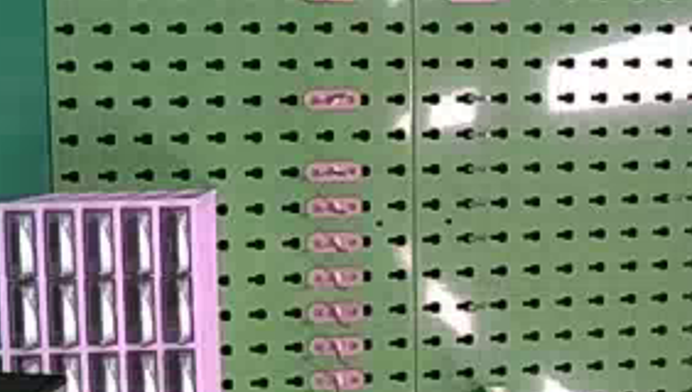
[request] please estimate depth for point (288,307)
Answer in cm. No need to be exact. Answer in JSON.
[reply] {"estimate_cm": 75}
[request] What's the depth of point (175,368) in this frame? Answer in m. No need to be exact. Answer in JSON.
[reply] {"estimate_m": 0.59}
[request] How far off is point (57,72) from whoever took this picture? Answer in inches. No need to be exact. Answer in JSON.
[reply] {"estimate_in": 27}
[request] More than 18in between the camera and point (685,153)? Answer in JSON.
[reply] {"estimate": true}
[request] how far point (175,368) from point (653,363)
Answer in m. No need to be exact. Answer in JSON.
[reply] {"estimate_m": 0.71}
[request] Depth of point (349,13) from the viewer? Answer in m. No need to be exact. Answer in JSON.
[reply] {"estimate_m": 0.73}
